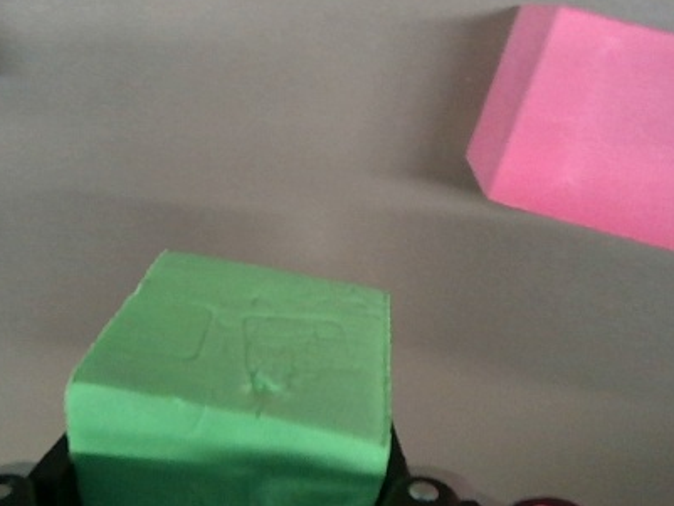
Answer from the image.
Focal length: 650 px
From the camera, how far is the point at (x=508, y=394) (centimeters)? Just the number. 29.4
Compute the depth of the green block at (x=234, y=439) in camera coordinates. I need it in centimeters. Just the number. 11.7
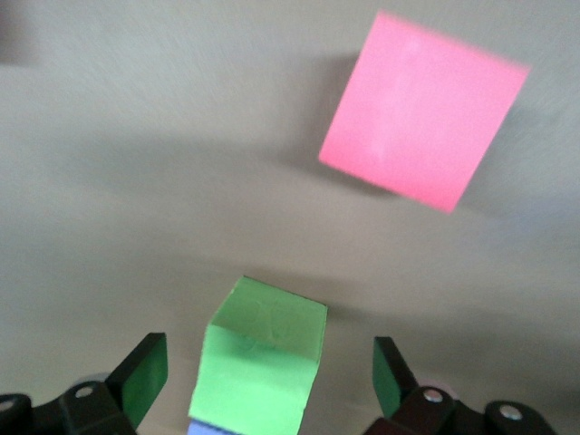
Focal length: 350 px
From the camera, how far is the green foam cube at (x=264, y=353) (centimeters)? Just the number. 17.2
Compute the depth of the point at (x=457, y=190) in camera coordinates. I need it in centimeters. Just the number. 14.0
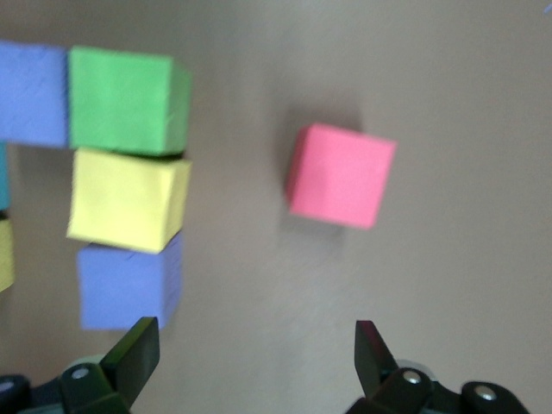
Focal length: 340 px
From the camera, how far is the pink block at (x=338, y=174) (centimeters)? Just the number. 22.4
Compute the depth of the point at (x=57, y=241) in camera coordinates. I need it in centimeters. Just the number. 28.2
